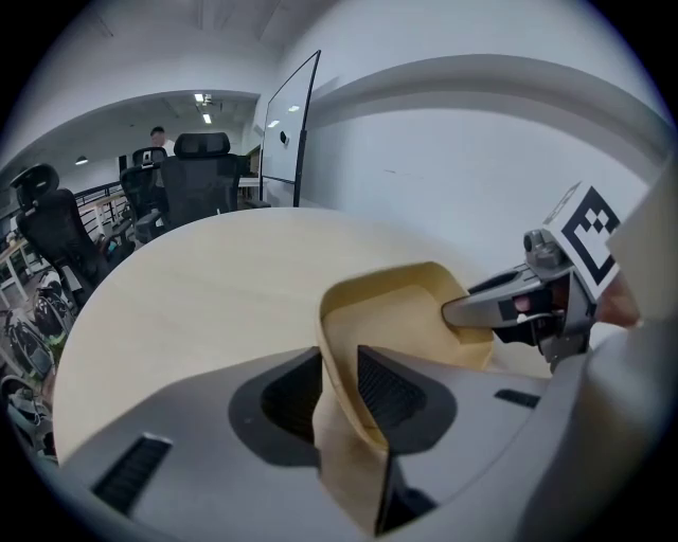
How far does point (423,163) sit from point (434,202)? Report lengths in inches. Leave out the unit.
8
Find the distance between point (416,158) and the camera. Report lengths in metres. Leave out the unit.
0.61
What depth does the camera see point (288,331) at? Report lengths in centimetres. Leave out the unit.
18
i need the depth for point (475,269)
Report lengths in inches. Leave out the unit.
18
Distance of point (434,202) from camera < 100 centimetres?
yes
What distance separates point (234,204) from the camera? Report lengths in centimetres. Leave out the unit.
89
